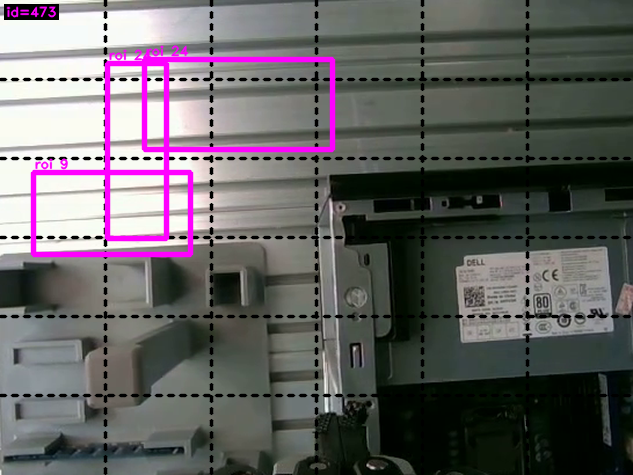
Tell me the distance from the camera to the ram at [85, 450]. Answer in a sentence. From the lens, the ram at [85, 450] is about 34.8 cm away.
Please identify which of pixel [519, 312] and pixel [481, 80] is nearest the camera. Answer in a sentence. Between pixel [519, 312] and pixel [481, 80], the lens is nearest to pixel [519, 312].
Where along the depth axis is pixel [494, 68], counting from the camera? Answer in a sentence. Pixel [494, 68] has a depth from the camera of 39.5 cm.
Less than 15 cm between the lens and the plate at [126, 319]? No
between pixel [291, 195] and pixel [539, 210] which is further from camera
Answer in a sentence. In terms of distance to the camera, between pixel [291, 195] and pixel [539, 210] the larger belongs to pixel [291, 195].
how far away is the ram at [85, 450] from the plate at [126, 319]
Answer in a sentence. The Euclidean distance from the plate at [126, 319] to the ram at [85, 450] measures 10.6 cm.
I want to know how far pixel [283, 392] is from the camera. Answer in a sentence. From the viewpoint of this photo, pixel [283, 392] is 37.1 cm away.
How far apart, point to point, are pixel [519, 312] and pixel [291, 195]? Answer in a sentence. The distance separating pixel [519, 312] and pixel [291, 195] is roughly 21.1 cm.
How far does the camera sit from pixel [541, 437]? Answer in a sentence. Measured from the camera, pixel [541, 437] is 35.9 cm away.
